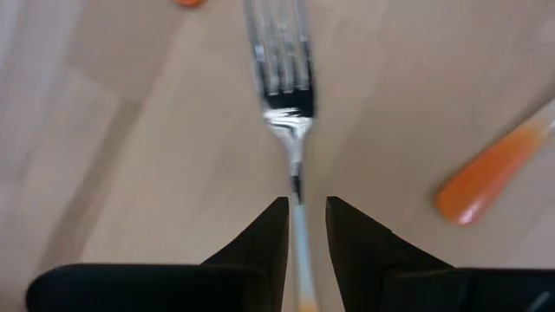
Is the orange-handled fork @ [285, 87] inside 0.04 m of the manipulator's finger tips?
No.

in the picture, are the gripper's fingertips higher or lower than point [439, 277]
Higher.

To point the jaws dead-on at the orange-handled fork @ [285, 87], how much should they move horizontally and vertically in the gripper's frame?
0.007 m to the left; 0.042 m up.

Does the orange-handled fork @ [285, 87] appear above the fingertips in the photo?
Yes.

